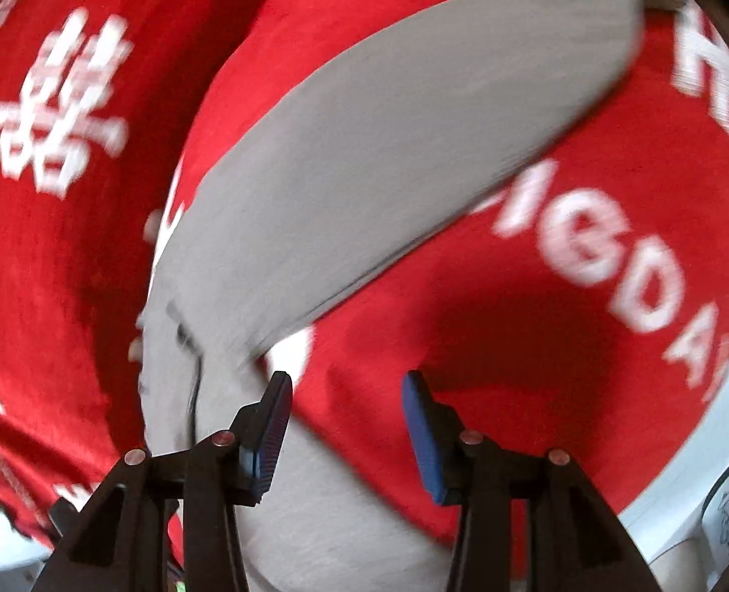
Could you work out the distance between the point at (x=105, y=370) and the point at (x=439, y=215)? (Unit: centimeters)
47.4 cm
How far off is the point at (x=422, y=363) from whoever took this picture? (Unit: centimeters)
13.5 cm
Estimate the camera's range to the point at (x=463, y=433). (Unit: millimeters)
79 mm
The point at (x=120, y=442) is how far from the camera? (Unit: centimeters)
38.6 cm
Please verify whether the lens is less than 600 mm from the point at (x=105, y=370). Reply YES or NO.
YES
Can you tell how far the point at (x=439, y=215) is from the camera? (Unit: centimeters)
13.1 cm
